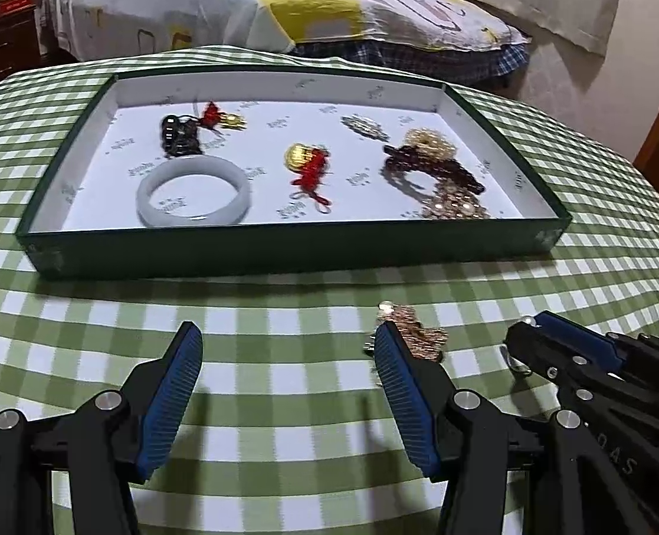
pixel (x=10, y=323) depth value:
12.4 centimetres.
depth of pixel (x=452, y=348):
16.7 centimetres.
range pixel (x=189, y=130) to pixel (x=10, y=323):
17.4 centimetres.
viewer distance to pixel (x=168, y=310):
15.2 centimetres.
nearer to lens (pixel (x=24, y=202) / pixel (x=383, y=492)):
Pixel (x=383, y=492).
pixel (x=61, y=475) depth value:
9.3 centimetres.
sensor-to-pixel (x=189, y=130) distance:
22.9 centimetres.
